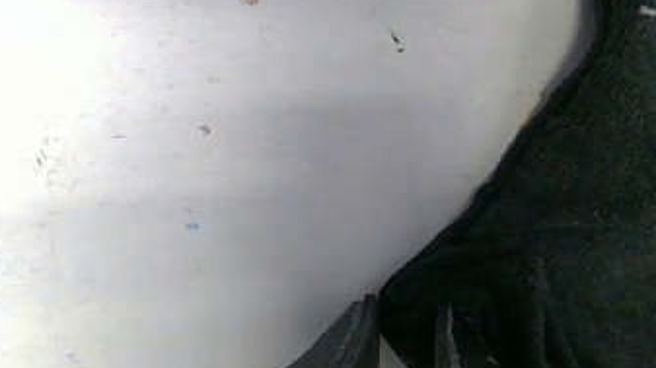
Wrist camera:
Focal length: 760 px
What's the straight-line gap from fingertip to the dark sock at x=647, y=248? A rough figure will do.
5 centimetres
